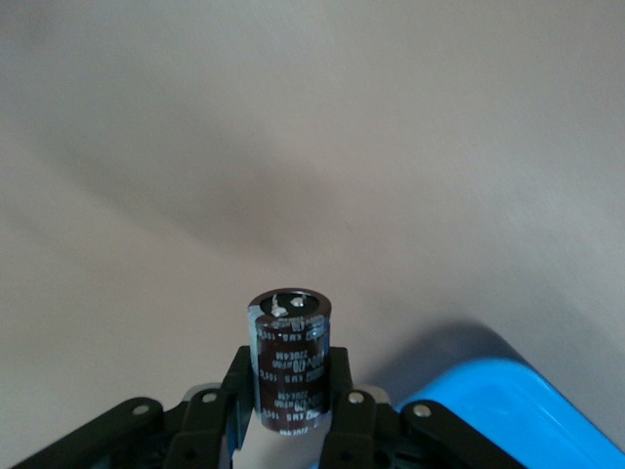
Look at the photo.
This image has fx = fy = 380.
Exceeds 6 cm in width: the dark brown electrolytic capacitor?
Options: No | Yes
No
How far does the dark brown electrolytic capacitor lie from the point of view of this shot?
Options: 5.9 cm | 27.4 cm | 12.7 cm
12.7 cm
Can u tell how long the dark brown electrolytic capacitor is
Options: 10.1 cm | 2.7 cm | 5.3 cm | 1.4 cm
5.3 cm
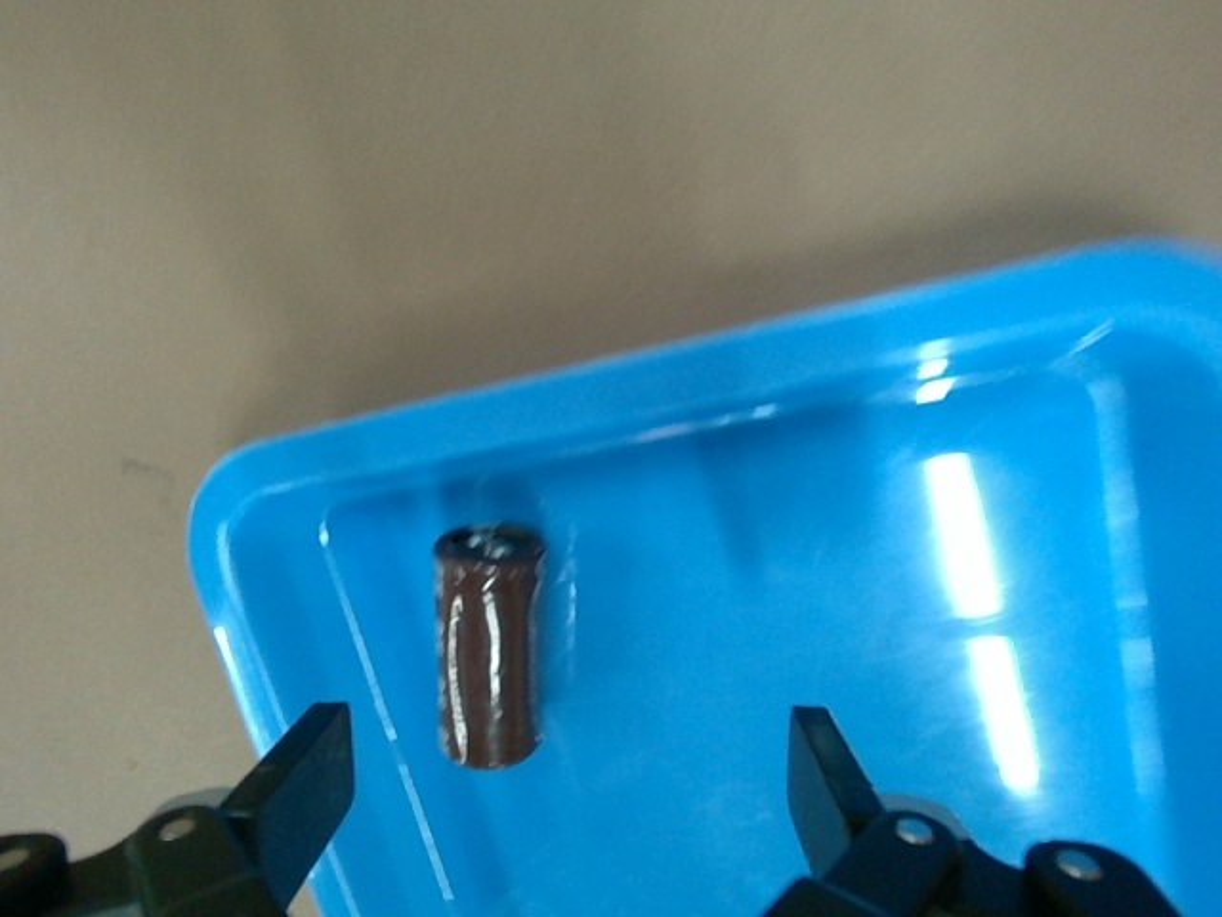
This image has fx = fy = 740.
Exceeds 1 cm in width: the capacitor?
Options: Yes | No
Yes
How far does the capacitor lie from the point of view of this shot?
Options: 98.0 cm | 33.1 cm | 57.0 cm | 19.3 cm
19.3 cm
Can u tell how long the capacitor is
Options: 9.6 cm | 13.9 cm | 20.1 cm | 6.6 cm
6.6 cm
